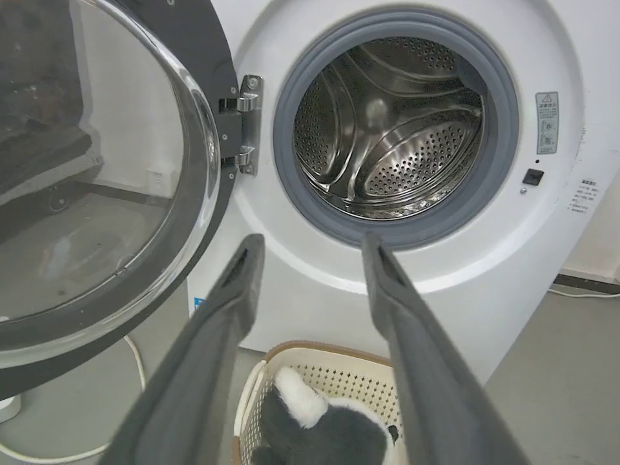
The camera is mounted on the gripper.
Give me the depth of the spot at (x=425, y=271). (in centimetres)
51.7 centimetres
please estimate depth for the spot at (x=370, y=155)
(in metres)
0.797 metres
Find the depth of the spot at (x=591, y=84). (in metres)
0.343 metres
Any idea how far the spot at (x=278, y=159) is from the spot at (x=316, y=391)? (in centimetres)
38.6 centimetres
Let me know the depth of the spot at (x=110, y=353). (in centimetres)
63.9 centimetres
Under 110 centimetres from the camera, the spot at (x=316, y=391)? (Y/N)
Y
